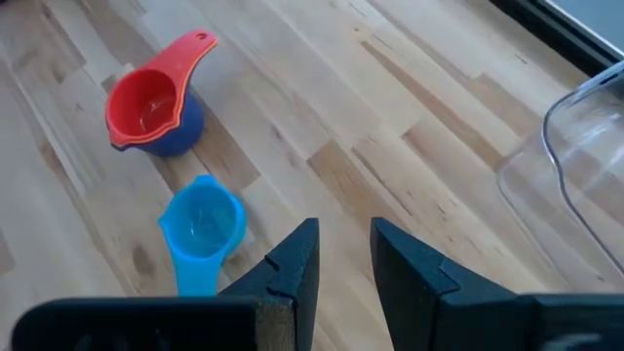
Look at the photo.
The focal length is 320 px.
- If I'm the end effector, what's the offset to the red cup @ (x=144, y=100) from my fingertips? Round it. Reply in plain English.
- For the jaws to reach the red cup @ (x=144, y=100), they need to travel 19 cm left, 1 cm up and 24 cm forward.
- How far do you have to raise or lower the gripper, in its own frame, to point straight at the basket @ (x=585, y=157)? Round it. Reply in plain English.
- The TCP, moving up or down in the tool frame to center on the basket @ (x=585, y=157), needs to go 3 cm down.
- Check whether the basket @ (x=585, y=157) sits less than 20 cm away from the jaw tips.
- no
